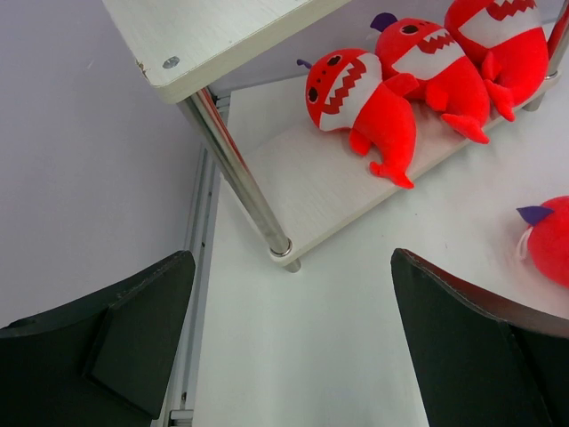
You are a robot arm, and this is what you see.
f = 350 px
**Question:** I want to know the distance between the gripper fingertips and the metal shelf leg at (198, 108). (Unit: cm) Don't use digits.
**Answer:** Fifteen centimetres

